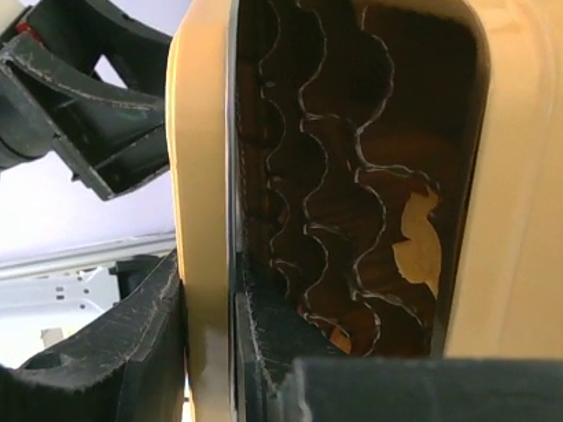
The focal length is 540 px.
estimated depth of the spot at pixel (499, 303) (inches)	5
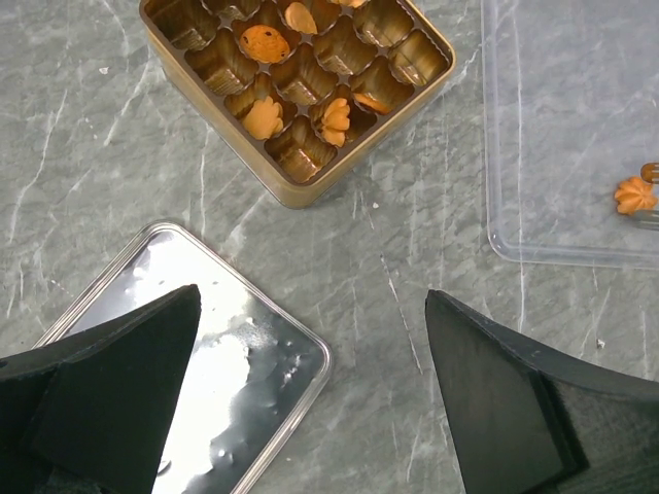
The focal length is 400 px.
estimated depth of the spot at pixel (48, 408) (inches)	3
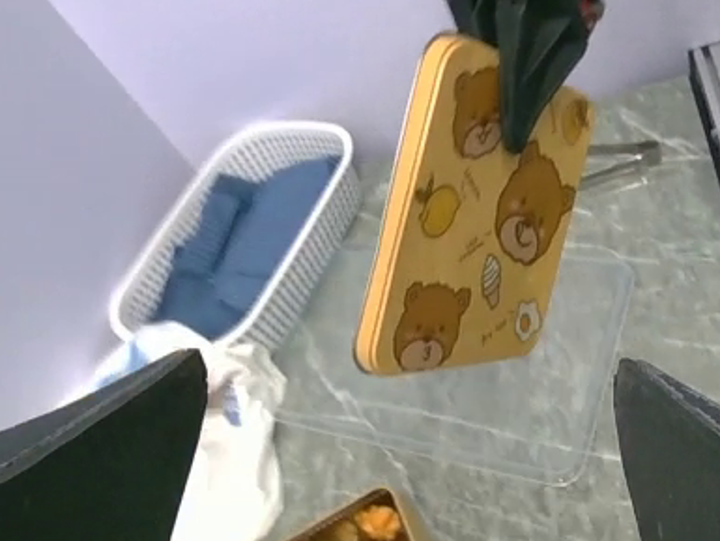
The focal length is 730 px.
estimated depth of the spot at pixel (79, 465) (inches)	4
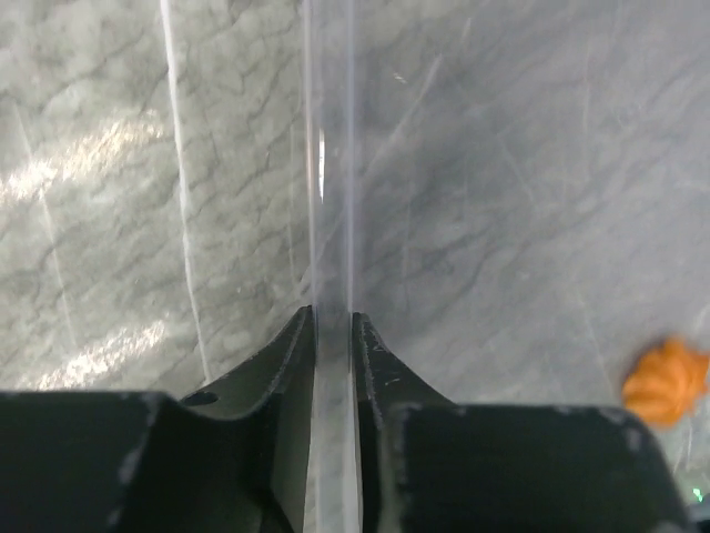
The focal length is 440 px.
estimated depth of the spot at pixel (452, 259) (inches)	6
